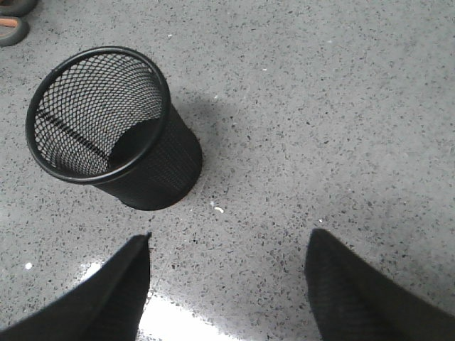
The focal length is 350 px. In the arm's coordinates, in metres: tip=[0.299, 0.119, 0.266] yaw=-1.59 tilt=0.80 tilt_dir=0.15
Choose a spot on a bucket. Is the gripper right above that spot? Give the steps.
Bucket: at (106, 128)
Spot straight below the gripper: (267, 289)
Gap right in the picture ≈ -0.116 m
Gap up in the picture ≈ 0.126 m
Picture right, in the arm's axes = (cos(yaw), sin(yaw)) = (cos(-1.59), sin(-1.59)) = (-0.019, -1.000)
Picture up, in the arm's axes = (-sin(yaw), cos(yaw)) = (1.000, -0.019)
Move = gap right · picture right + gap up · picture up = -0.116 · (-0.019, -1.000) + 0.126 · (1.000, -0.019) = (0.128, 0.114) m
New position = tip + move = (0.299, 0.119) + (0.128, 0.114) = (0.427, 0.233) m
Distance to move = √(0.128² + 0.114²) = 0.171 m
Lined up (within 0.02 m)? 0.171 ≥ 0.02, so no
